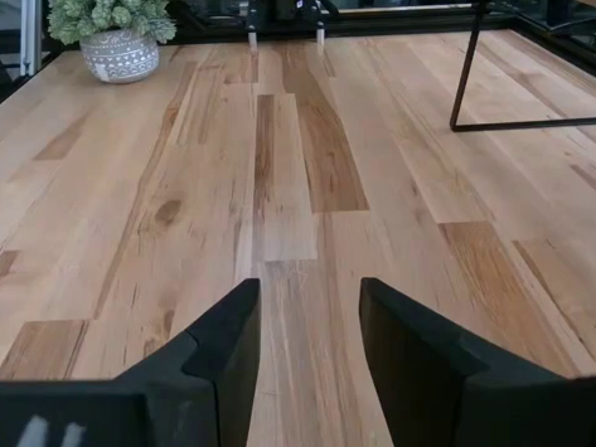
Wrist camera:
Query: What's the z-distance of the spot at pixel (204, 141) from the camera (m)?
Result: Around 0.400 metres.
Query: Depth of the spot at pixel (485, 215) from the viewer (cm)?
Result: It's 31.0 centimetres away.
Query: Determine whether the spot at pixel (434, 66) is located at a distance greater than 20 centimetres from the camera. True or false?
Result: true
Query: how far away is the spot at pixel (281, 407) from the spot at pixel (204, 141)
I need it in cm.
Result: Somewhere around 27.7 centimetres.
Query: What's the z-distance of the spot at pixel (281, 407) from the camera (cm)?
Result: It's 19.9 centimetres away.
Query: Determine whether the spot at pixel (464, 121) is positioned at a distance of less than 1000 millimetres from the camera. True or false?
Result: true
